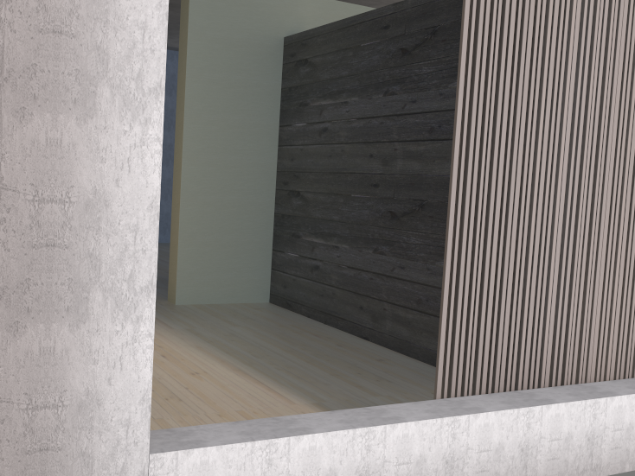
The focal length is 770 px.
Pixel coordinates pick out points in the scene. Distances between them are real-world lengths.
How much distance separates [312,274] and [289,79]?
1577 mm

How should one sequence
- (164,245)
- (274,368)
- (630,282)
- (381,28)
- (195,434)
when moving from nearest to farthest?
(195,434), (630,282), (274,368), (381,28), (164,245)

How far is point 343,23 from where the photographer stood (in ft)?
17.5

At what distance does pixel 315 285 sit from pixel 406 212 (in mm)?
1248

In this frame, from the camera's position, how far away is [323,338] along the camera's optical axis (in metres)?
4.97

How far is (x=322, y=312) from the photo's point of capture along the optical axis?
5.51 m

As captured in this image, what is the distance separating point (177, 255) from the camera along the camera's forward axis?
591 cm

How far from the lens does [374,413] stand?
249cm

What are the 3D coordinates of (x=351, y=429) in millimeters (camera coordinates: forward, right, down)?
(2315, 104, 582)

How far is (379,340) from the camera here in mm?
4846

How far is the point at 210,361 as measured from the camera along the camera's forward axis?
13.7 ft

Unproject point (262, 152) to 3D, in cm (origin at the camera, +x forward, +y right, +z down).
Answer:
(616, -44, -68)

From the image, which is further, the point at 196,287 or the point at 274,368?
the point at 196,287

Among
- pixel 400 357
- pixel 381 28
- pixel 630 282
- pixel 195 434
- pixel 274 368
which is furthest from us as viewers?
pixel 381 28

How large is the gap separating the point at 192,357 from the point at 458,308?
1.97 meters

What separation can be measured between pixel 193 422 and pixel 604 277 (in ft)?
5.83

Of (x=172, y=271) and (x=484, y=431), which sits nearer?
(x=484, y=431)

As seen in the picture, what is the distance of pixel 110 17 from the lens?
1870mm

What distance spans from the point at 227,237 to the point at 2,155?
430 centimetres

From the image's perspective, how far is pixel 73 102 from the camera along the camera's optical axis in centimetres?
185

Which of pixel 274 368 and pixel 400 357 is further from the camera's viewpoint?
pixel 400 357

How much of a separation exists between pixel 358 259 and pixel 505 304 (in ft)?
7.47

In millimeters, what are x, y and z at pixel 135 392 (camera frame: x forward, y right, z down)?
(1981, -466, 397)
